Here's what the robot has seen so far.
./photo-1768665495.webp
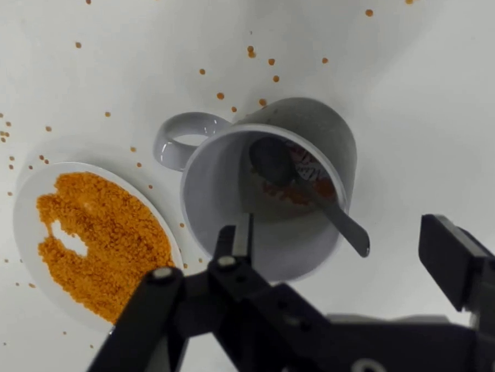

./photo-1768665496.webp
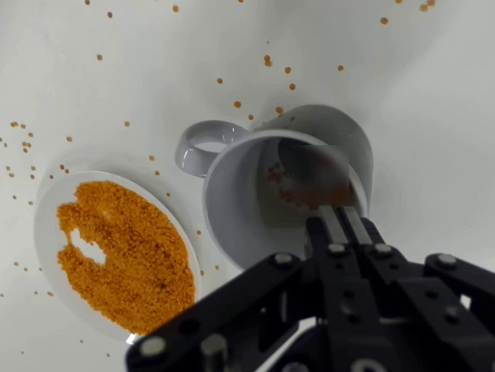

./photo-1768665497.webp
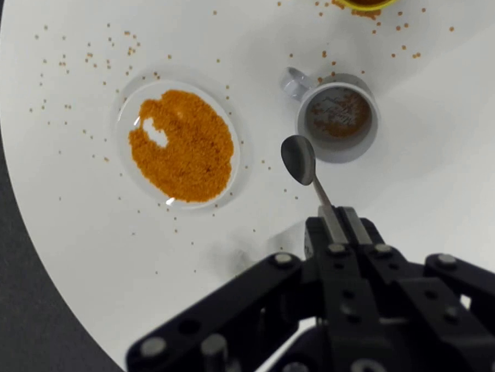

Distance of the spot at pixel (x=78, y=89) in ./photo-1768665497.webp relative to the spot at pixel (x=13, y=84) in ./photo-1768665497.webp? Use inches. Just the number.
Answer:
4.4
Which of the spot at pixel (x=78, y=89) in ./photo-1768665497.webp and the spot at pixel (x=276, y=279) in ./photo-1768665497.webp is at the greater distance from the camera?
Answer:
spot at pixel (x=78, y=89) in ./photo-1768665497.webp
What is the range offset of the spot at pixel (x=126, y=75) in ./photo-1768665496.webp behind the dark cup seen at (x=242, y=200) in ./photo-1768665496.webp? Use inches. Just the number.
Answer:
2.6
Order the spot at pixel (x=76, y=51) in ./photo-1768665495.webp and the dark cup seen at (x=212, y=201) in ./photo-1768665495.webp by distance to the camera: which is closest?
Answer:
dark cup seen at (x=212, y=201) in ./photo-1768665495.webp
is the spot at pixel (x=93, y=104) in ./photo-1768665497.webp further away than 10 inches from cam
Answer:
yes
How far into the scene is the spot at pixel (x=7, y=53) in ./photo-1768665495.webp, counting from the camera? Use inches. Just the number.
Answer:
13.1
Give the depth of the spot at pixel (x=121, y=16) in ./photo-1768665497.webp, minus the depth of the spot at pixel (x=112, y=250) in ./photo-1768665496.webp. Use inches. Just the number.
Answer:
5.5
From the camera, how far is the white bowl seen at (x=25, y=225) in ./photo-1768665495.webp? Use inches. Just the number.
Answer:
15.1
